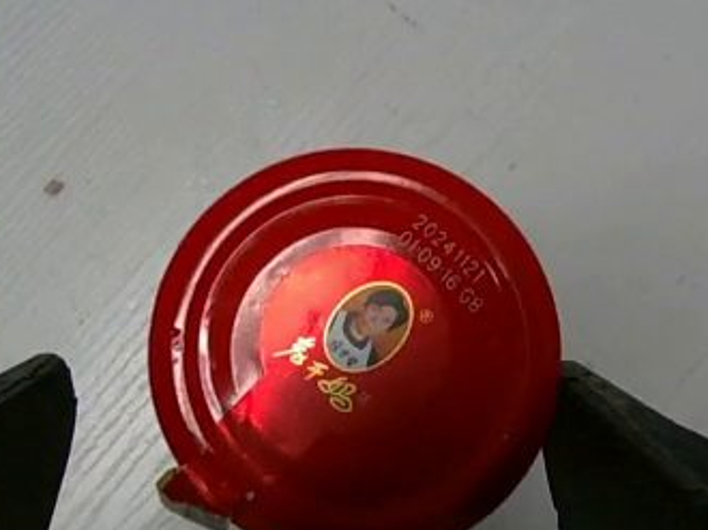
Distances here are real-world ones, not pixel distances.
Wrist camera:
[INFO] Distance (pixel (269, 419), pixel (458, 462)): 1.2 inches
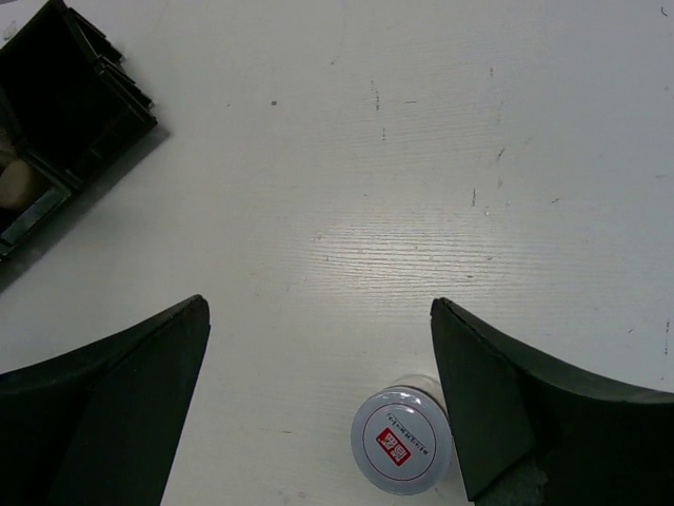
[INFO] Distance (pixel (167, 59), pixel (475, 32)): 13.8 inches
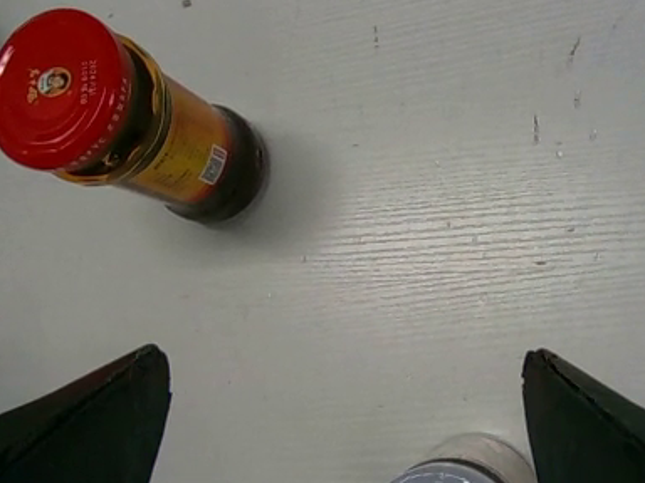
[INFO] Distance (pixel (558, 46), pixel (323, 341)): 7.7 inches
